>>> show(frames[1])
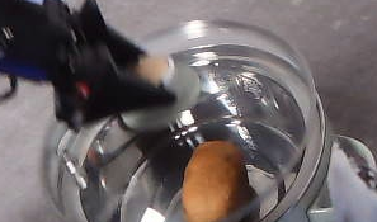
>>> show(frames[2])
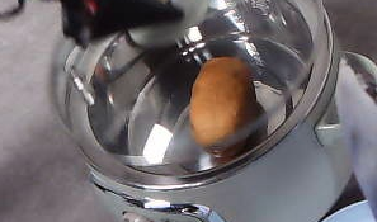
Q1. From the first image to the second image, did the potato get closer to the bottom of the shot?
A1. no

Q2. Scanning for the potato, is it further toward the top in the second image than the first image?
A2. yes

